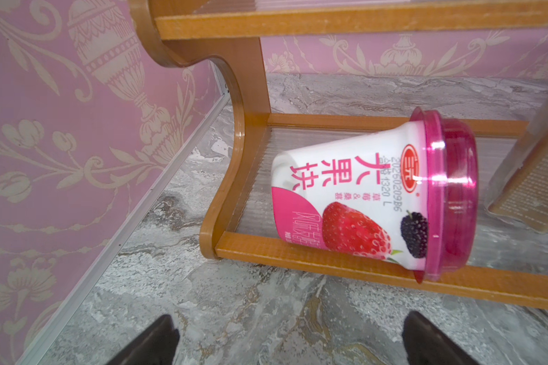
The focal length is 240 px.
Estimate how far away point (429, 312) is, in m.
0.168
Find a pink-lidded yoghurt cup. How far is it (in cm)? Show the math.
Location: (375, 196)
Opposite edges: (272, 195), (477, 195)
Size in pixels = 477 - 272 = 205 px
Actual size ≈ 11.3 cm
Depth = focal length * actual size / size in pixels = 240 * 11.3 / 205 = 13.2 cm
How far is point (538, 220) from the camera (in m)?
0.170
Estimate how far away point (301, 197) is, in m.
0.151
